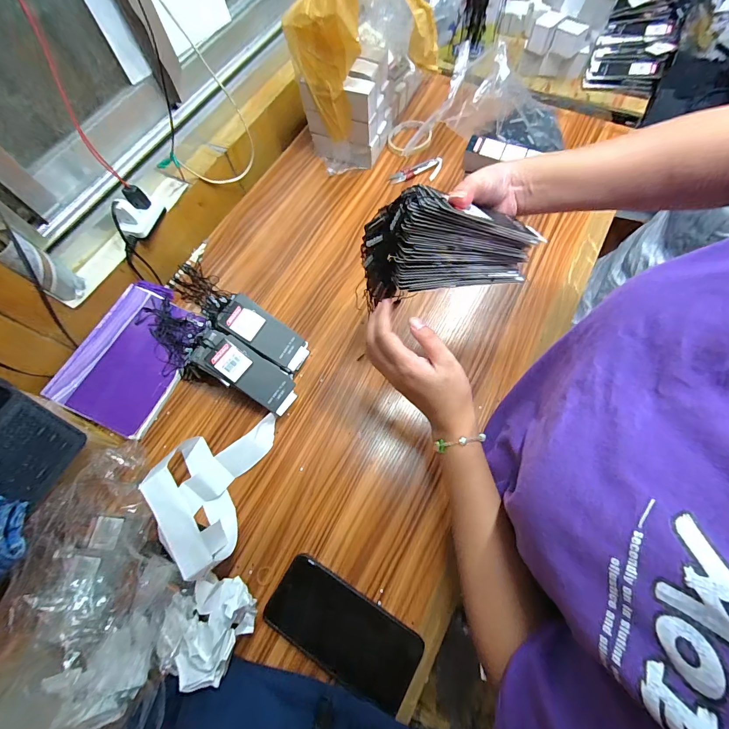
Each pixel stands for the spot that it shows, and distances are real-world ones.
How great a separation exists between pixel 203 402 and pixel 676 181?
594 millimetres

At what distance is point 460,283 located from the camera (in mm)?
346

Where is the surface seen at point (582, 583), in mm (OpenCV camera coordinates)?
(112, 112, 178)

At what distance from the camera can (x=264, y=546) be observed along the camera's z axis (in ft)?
1.422

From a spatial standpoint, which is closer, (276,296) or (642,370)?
(642,370)

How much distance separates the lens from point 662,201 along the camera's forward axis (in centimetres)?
32.7

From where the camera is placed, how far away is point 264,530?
44.1 centimetres

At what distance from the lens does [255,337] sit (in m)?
0.476

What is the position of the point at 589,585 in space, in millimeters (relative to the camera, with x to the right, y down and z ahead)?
(113, 111, 174)

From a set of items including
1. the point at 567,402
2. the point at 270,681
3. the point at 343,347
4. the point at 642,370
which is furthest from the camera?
the point at 343,347

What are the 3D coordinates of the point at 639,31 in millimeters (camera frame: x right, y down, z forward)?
(567, -685, 714)

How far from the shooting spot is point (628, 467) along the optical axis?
0.603 ft

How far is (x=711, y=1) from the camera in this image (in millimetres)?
1268

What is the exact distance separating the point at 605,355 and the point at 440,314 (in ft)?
1.076

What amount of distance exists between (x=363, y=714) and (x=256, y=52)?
100.7 centimetres

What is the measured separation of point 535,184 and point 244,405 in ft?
1.457

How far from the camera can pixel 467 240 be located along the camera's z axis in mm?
319

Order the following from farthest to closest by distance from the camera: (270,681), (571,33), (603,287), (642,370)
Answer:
1. (603,287)
2. (571,33)
3. (270,681)
4. (642,370)

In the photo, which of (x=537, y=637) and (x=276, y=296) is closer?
(x=537, y=637)

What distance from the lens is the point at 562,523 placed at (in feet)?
0.641

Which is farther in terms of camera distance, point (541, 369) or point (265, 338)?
point (265, 338)

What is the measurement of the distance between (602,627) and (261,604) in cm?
36.7

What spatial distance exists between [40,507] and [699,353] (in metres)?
0.559
